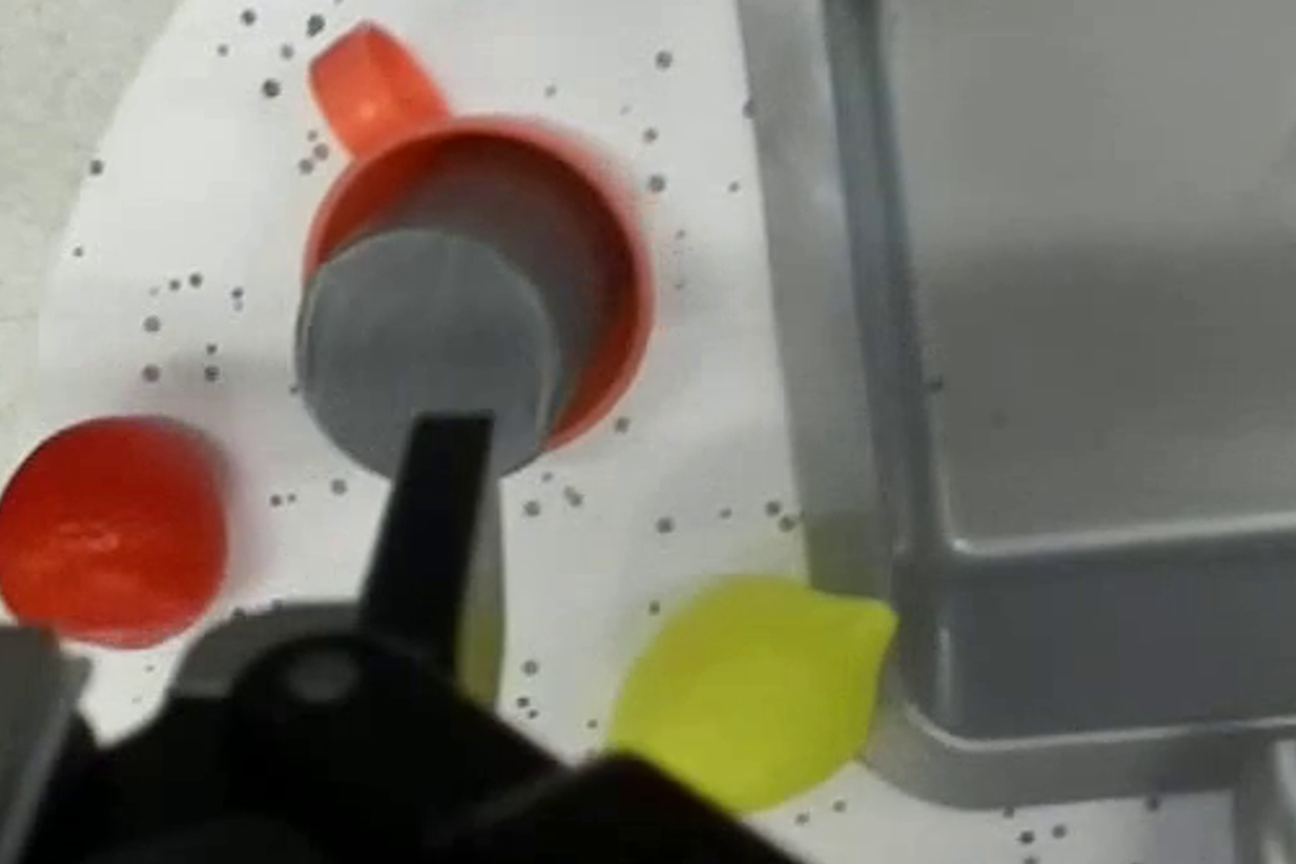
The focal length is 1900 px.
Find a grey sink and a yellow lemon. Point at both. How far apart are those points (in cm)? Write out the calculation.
Grey sink: pixel (1118, 371), depth ≈ 41.5 cm
Yellow lemon: pixel (754, 689), depth ≈ 33.1 cm
Offset in the image plane ≈ 9.7 cm
Depth offset = 41.5 − 33.1 = 8.4 cm
Total distance = √(offset in the image plane² + depth offset²) = √(9.7² + 8.4²) = 12.8 cm
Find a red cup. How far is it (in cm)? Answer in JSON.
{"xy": [378, 81], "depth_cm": 33.0}
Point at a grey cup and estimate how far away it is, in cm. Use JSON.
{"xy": [428, 329], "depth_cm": 28.4}
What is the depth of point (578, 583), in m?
0.360
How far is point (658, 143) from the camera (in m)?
0.337
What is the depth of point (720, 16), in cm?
32.8
